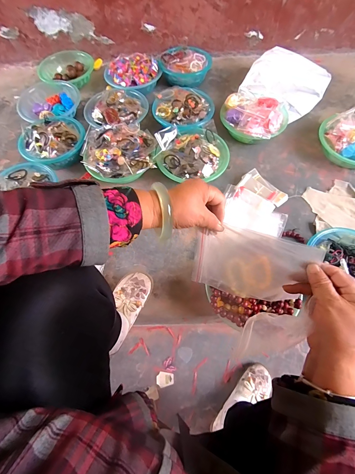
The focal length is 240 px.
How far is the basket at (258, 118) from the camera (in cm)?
88.9
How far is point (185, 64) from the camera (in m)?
1.009
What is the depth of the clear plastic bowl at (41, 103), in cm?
97.6
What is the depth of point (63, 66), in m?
1.036
